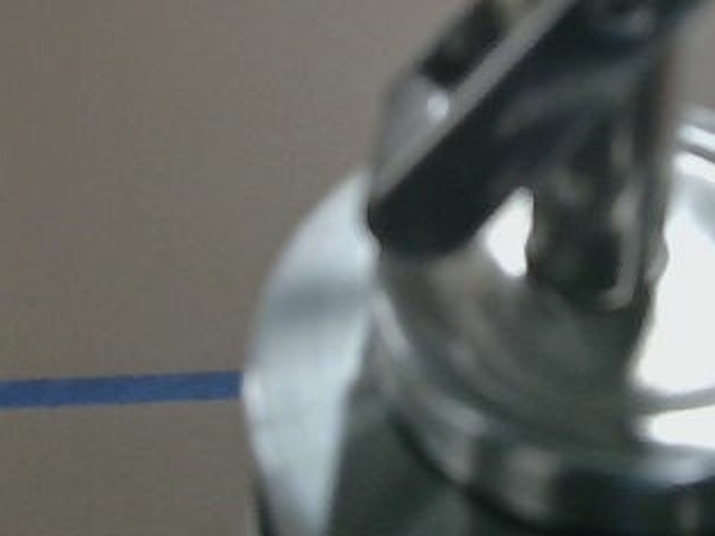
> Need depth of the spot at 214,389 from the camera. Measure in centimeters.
32.2 cm.
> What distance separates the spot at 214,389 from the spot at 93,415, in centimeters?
3.4 cm.
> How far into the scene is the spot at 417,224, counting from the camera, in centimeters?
13.4 cm.
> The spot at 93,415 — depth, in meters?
0.319 m.
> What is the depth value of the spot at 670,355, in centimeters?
14.0 cm.
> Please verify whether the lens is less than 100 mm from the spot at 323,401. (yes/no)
No.
